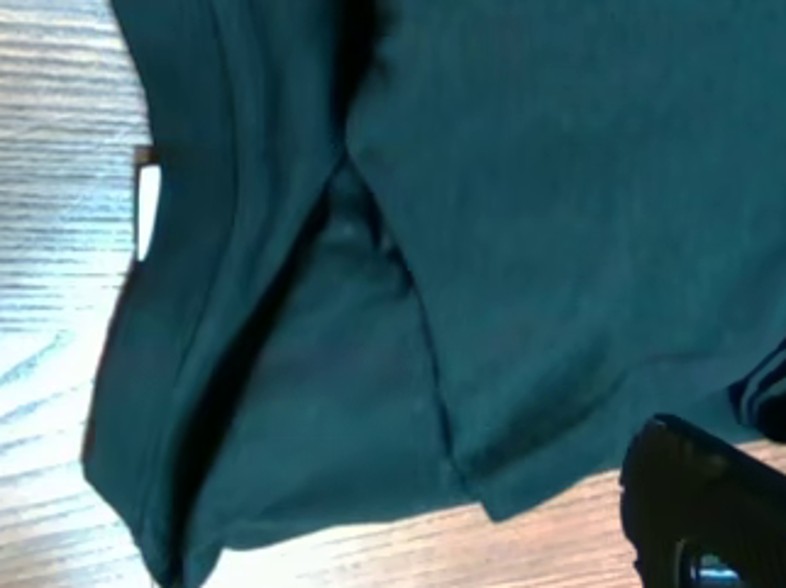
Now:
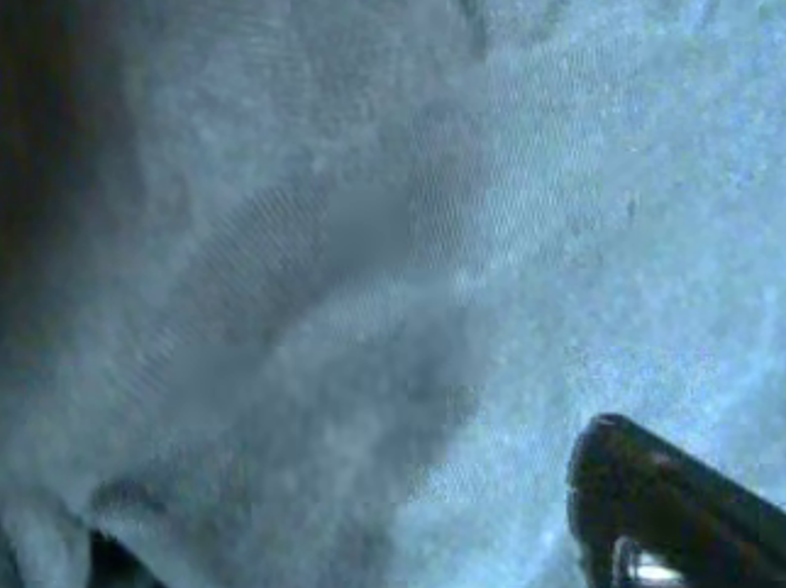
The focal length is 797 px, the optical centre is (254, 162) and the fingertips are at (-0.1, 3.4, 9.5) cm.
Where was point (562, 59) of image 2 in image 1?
[646, 8]
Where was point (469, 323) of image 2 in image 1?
[567, 145]
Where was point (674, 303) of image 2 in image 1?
[688, 177]
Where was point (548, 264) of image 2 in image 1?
[614, 127]
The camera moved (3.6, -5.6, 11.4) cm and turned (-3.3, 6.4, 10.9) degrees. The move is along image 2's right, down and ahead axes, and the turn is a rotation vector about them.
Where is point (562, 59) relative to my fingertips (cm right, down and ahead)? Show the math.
In image 1: (646, 8)
Lens distortion: small
With the camera's turn undone = (646, 8) rotated by (3.3, -6.4, -10.9) degrees = (508, -93)
Disparity in y = -93 − 59 = -152 px
Pixels from centre = -93 − 162 = -255 px
Depth = (focal length × move down − pixels from centre × move ahead) / disparity = (797 × (-5.6) − (-255) × 11.4) / (-152) = (-4463.2 − (-2907)) / (-152) = -1556.2 / (-152) = 10.2 cm
Right of the camera = (x − centre x) × depth / focal length = (562 − 254) × 10.2 / 797 = 3.9 cm
Down from the camera = (y − centre y) × depth / focal length = (59 − 162) × 10.2 / 797 = -1.3 cm
From the fingertips = (right, down, depth) − fingertips = (3.9, -1.3, 10.2) − (-0.1, 3.4, 9.5) = (4.0, -4.7, 0.7) cm
Between the fingers? no
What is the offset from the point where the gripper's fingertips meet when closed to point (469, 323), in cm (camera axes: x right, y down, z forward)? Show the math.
In image 1: (567, 145)
Lens distortion: small
With the camera's turn undone = (567, 145) rotated by (3.3, -6.4, -10.9) degrees = (457, 52)
Disparity in y = 52 − 323 = -271 px
Pixels from centre = 52 − 162 = -110 px
Depth = (focal length × move down − pixels from centre × move ahead) / disparity = (797 × (-5.6) − (-110) × 11.4) / (-271) = (-4463.2 − (-1254)) / (-271) = -3209.2 / (-271) = 11.8 cm
Right of the camera = (x − centre x) × depth / focal length = (469 − 254) × 11.8 / 797 = 3.2 cm
Down from the camera = (y − centre y) × depth / focal length = (323 − 162) × 11.8 / 797 = 2.4 cm
From the fingertips = (right, down, depth) − fingertips = (3.2, 2.4, 11.8) − (-0.1, 3.4, 9.5) = (3.3, -1.0, 2.3) cm
Between the fingers? no
